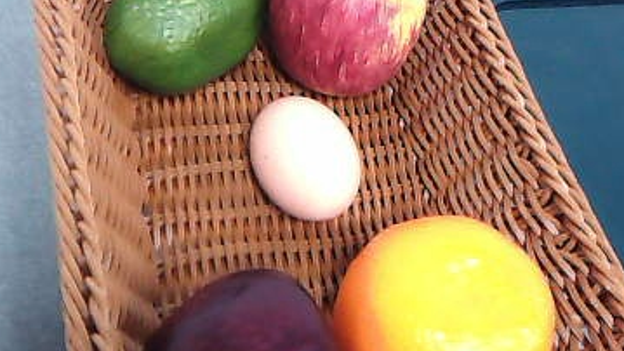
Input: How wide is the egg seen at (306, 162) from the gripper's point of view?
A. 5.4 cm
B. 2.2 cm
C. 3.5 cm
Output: A.
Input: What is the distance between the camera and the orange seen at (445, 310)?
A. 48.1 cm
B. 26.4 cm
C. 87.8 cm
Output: B.
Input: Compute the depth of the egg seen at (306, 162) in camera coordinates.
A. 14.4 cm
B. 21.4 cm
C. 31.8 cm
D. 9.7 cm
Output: C.
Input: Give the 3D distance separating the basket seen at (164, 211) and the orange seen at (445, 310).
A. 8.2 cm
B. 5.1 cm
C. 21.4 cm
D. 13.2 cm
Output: D.
